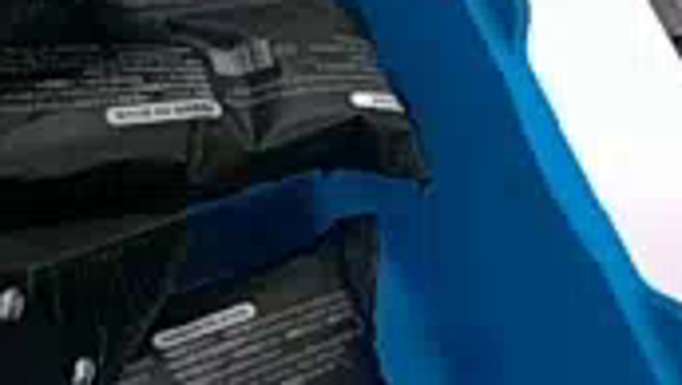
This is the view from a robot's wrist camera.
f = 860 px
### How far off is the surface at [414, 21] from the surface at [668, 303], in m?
The distance is about 0.103 meters.

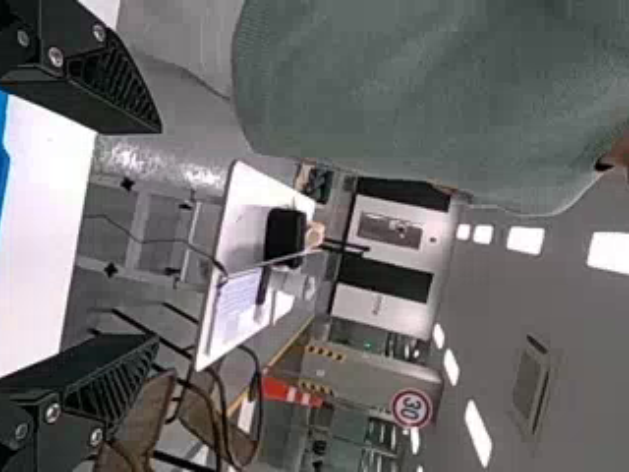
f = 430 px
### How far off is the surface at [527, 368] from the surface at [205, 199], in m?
The distance is about 3.965 meters.

